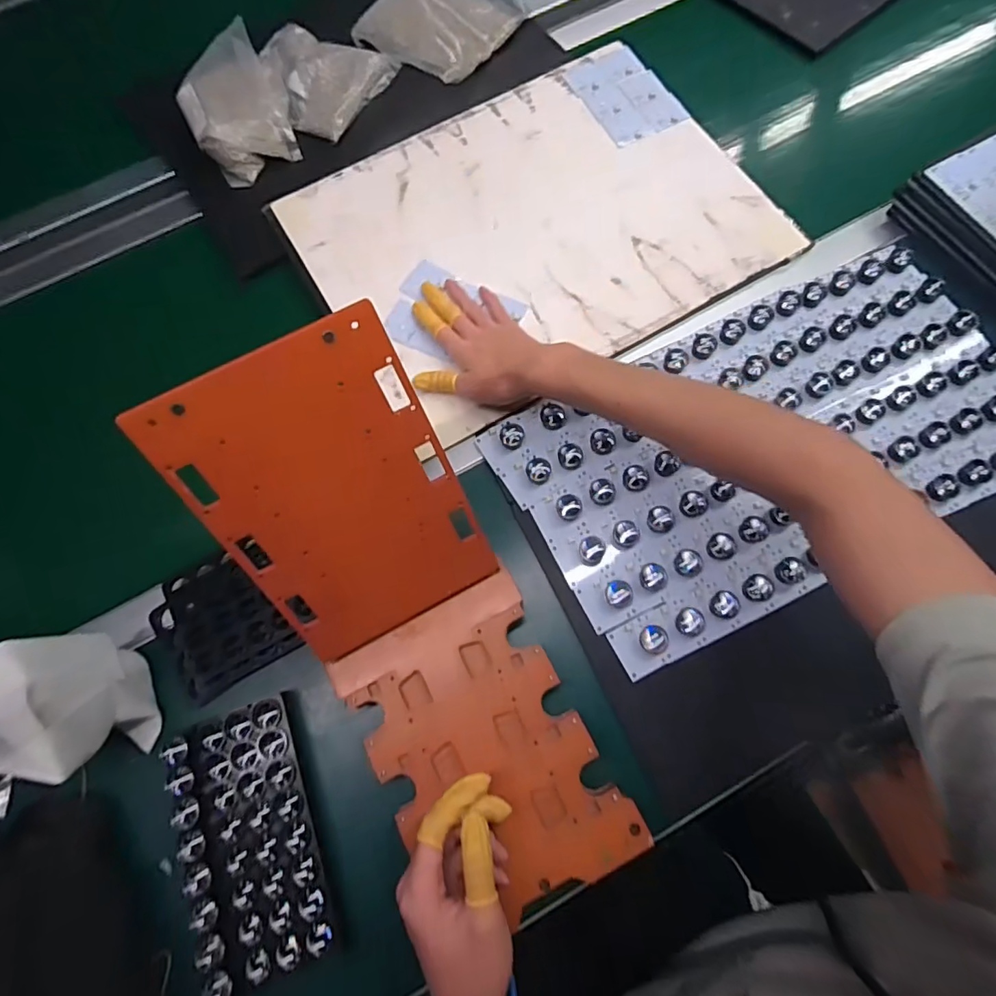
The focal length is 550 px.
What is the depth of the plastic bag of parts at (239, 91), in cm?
64.7
